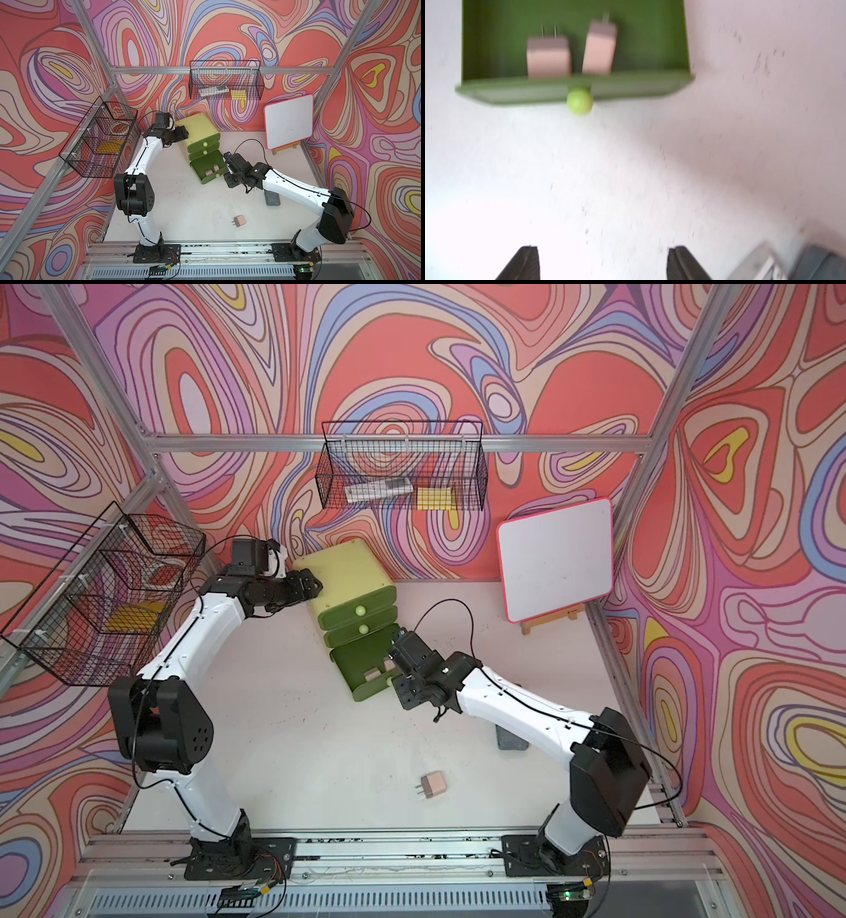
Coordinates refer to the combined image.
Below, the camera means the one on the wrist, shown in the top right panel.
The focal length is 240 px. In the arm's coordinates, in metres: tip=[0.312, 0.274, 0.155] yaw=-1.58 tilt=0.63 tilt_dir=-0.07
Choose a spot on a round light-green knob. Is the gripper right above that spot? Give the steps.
Round light-green knob: pixel (580, 101)
Spot straight below the gripper: (603, 206)
Offset right in the picture ≈ -0.022 m
Offset up in the picture ≈ 0.088 m
Picture right, in the arm's axes = (cos(yaw), sin(yaw)) = (cos(-1.58), sin(-1.58)) = (-0.009, -1.000)
Picture up, in the arm's axes = (-sin(yaw), cos(yaw)) = (1.000, -0.009)
Move = offset right × picture right + offset up × picture up = -0.022 × (-0.009, -1.000) + 0.088 × (1.000, -0.009) = (0.088, 0.021) m
Target = tip + move = (0.312, 0.274) + (0.088, 0.021) = (0.400, 0.295) m
Distance to move = √(0.088² + 0.021²) = 0.090 m
Lined up (within 0.02 m)? 0.090 ≥ 0.02, so no
